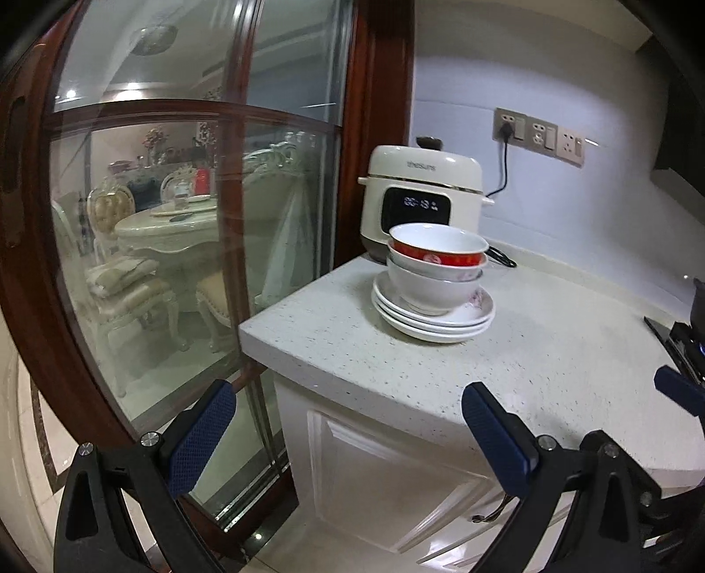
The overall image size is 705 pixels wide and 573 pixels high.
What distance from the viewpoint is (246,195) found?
0.35 m

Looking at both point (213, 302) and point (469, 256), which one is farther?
point (213, 302)

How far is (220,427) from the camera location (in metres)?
0.08

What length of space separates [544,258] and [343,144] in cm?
51.2

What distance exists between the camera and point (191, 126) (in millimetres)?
225

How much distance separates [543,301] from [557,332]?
104mm

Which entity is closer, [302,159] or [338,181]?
[302,159]

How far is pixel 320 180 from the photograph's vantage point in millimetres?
506

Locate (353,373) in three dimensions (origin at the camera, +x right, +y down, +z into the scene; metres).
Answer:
(0.002, 0.055, 0.205)

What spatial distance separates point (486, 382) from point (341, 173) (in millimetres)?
470

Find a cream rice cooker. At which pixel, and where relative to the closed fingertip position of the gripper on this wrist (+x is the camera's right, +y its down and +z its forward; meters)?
(421, 199), offset (0.098, -0.176, 0.216)

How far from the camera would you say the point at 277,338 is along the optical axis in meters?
0.23

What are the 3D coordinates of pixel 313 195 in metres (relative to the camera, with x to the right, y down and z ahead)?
(-0.073, -0.208, 0.506)

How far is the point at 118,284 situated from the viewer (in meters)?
0.21

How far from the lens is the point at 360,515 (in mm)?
337

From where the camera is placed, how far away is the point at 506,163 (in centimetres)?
47.1

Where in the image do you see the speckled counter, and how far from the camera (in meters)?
[529,353], 0.235 meters

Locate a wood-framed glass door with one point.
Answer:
[198, 221]

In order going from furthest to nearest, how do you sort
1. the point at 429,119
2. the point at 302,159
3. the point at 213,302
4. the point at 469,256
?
the point at 429,119, the point at 302,159, the point at 213,302, the point at 469,256

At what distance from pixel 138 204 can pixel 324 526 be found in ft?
2.27
